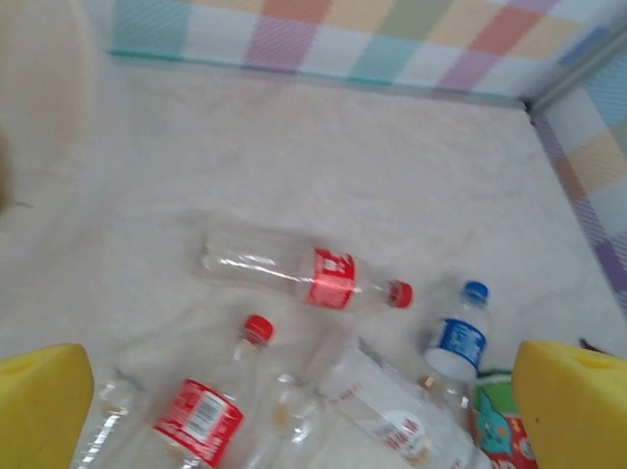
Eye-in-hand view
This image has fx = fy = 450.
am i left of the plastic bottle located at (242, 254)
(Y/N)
N
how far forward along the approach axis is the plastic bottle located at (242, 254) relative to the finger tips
34.5 centimetres
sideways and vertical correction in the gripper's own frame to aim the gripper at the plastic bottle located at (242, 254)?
6.1 centimetres left / 19.7 centimetres down
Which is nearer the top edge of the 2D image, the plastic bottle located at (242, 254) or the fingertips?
the plastic bottle located at (242, 254)
